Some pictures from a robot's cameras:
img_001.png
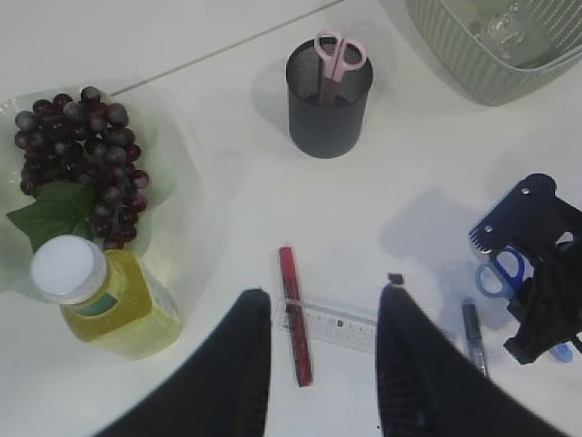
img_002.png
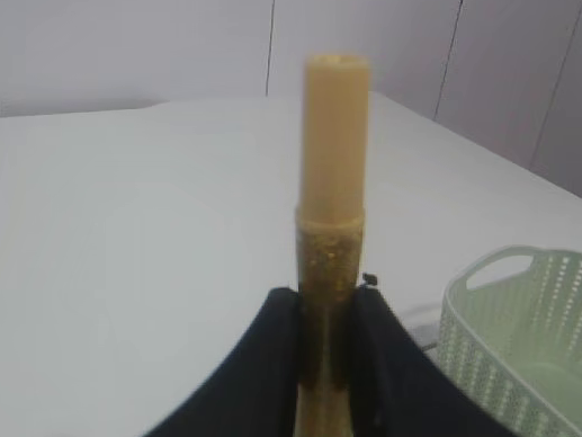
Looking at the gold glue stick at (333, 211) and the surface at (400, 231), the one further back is the surface at (400, 231).
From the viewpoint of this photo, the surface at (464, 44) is 109 centimeters away.
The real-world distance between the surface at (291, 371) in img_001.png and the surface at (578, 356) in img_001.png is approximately 27 centimeters.
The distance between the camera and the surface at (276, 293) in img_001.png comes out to 55 centimeters.
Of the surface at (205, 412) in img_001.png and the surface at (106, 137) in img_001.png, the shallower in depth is the surface at (205, 412) in img_001.png.
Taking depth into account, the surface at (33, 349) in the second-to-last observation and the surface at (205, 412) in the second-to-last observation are 52 centimeters apart.
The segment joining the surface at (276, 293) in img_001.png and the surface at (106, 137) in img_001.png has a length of 22 centimeters.
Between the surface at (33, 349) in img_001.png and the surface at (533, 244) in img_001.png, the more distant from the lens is the surface at (33, 349) in img_001.png.
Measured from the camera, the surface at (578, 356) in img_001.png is 52 centimeters away.
